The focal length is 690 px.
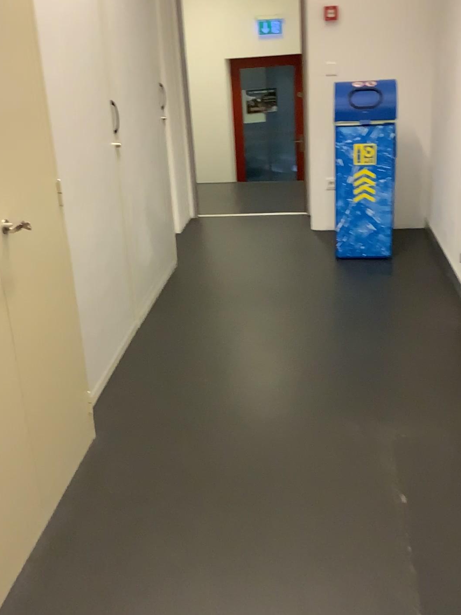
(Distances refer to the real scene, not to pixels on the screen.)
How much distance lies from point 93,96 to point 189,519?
5.58 feet

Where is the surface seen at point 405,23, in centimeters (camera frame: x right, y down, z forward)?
(116, -188, 448)

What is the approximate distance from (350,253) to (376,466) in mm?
2193

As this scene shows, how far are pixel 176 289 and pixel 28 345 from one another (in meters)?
2.08

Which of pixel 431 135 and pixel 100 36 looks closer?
pixel 100 36

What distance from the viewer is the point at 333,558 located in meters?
2.02

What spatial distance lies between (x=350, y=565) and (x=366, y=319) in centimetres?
175

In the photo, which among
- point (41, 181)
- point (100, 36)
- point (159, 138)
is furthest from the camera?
point (159, 138)

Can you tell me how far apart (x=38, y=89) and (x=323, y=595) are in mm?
1656

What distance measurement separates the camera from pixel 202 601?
191 cm

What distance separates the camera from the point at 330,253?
4585mm

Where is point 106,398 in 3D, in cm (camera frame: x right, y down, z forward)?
(-51, 38, 294)

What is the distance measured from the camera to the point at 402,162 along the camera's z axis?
4.88 metres

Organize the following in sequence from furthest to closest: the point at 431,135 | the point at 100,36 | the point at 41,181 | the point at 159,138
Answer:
the point at 431,135 → the point at 159,138 → the point at 100,36 → the point at 41,181

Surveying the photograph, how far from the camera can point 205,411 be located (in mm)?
2812

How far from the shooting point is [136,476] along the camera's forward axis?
7.98ft

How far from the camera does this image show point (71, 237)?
8.08 ft

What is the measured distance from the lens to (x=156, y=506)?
2.28 m

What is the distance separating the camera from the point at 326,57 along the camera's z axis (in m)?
4.62

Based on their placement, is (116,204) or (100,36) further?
(116,204)

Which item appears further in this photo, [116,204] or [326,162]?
[326,162]

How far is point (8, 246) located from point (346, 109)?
9.06 ft

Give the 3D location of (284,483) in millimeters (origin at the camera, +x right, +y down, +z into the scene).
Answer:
(181, 587, 2359)
